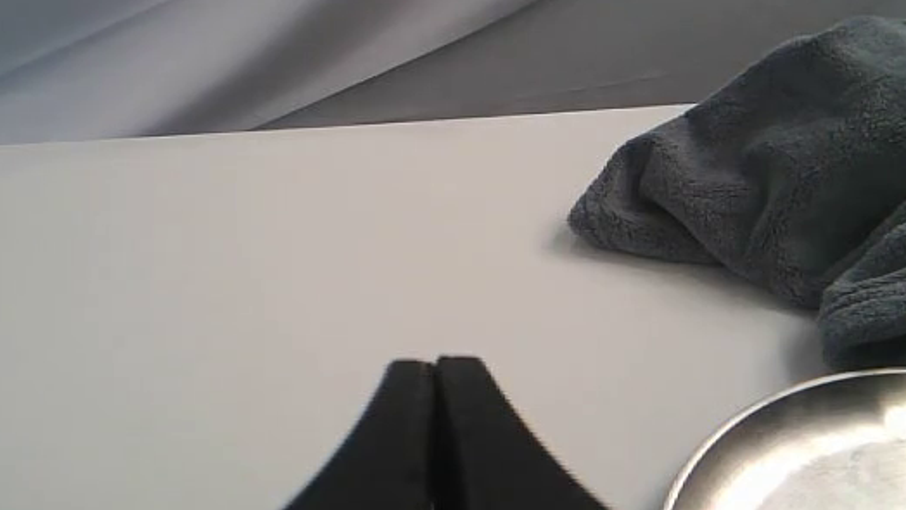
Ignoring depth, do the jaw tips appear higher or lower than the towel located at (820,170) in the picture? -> The jaw tips are lower in the picture.
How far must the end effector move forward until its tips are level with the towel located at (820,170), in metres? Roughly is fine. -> Looks like 0.31 m.
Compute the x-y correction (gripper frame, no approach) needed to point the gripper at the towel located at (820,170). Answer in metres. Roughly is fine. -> Go 0.19 m right and 0.05 m down.
